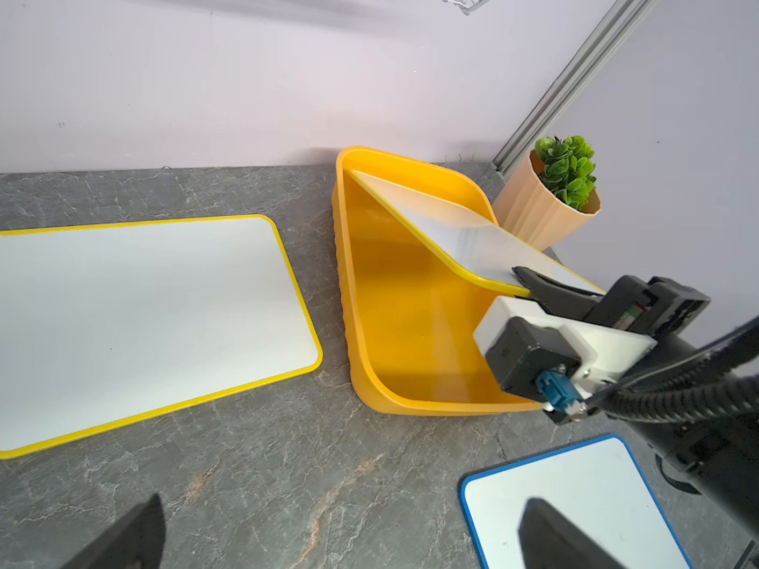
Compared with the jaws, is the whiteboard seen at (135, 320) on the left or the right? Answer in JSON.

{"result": "left"}

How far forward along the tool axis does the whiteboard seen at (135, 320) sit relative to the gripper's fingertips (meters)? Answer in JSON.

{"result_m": 0.259}

